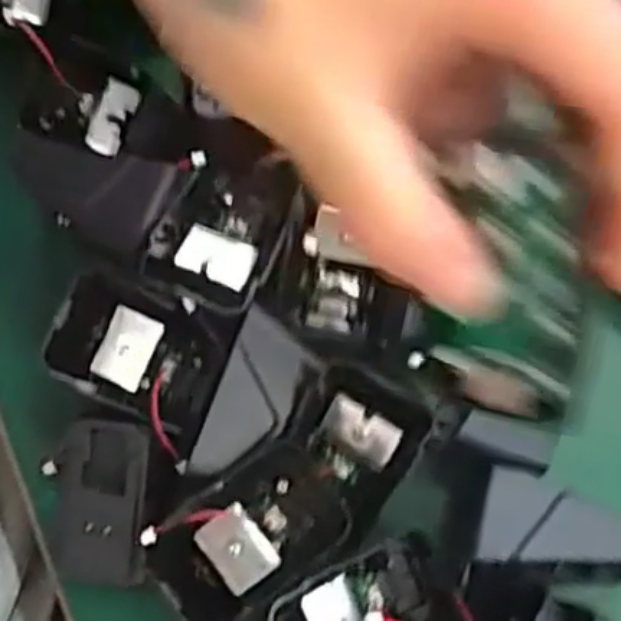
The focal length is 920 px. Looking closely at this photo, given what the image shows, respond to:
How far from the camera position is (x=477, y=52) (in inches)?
7.62

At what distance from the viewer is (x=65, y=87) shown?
37.9 centimetres

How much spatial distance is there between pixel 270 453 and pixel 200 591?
0.06 metres

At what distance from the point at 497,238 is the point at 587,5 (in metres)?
0.05

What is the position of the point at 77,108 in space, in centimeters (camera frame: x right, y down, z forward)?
(-9.8, -8.2, 38.3)

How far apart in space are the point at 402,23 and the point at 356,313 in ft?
0.59

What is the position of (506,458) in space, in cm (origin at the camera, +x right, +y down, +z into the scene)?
(6.9, 5.4, 32.7)

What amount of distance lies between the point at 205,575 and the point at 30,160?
0.18m

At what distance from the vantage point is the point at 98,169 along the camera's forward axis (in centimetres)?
35.2

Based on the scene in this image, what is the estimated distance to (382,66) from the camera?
19.4 cm

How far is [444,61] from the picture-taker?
195mm

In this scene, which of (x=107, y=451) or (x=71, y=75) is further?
(x=71, y=75)

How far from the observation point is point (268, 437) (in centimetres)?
32.7

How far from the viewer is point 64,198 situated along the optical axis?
0.36 meters

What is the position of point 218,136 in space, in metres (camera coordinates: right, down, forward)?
(-0.037, -0.066, 0.362)

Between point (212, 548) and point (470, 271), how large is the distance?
6.56 inches

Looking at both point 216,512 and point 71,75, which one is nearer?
point 216,512

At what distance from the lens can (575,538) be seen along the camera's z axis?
0.31 m

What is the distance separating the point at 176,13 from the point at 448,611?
0.23m

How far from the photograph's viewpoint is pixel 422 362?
31.9 cm
